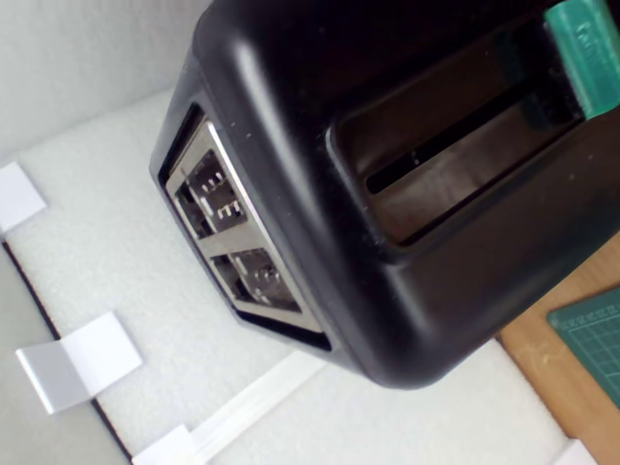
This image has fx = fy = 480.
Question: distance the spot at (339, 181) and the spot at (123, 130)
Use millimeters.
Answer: Straight line: 489 mm.

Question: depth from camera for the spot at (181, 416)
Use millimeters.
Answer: The camera is 512 mm from the spot at (181, 416).

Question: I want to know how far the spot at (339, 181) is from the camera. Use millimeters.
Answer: I'd estimate 189 mm.

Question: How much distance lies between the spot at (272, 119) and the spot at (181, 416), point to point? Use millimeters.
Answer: Around 423 mm.

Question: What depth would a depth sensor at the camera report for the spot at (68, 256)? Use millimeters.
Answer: The camera is 547 mm from the spot at (68, 256).

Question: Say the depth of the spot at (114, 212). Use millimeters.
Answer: The camera is 571 mm from the spot at (114, 212).

